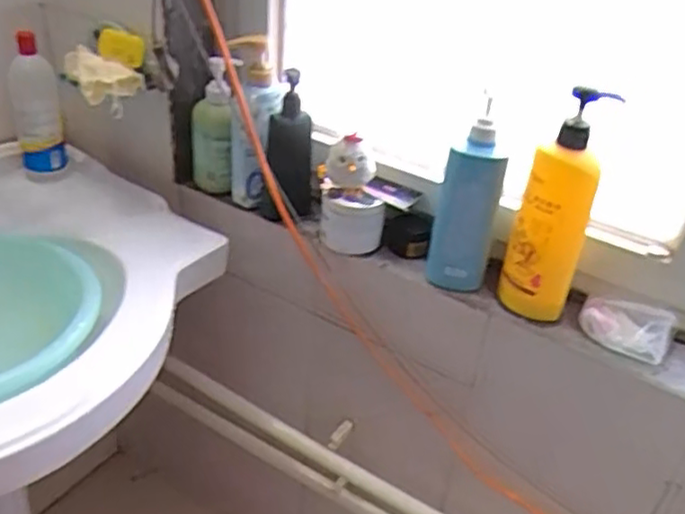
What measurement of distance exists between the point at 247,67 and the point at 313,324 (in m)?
0.367

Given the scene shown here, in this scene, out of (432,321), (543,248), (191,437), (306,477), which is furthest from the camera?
(191,437)

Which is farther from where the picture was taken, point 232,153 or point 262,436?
point 262,436

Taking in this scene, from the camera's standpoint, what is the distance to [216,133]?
97.3 centimetres

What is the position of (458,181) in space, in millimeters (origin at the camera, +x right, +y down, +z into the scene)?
(131, -85, 801)

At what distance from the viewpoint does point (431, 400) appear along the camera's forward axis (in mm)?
932

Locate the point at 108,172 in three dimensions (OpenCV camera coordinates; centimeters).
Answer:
(-35.4, -12.7, 107.1)

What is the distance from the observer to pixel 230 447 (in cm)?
143.3

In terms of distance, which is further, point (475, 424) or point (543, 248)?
point (475, 424)

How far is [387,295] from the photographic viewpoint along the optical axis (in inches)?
36.00

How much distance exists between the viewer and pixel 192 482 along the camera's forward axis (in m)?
1.477

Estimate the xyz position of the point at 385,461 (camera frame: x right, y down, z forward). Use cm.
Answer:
(6.3, 30.2, 103.2)

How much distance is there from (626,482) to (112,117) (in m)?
0.799

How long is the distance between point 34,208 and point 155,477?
2.362 feet

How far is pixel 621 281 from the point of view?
821mm

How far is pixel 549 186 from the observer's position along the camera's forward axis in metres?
0.740

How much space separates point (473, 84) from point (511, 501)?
71.6cm

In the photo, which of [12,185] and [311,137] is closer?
[311,137]

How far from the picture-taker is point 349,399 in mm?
1039

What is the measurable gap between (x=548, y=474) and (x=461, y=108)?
28.31 inches

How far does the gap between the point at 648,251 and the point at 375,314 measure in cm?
34.3

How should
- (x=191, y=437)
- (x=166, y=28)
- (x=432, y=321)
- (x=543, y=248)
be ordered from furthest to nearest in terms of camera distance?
1. (x=191, y=437)
2. (x=166, y=28)
3. (x=432, y=321)
4. (x=543, y=248)

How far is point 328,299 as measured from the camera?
0.965m
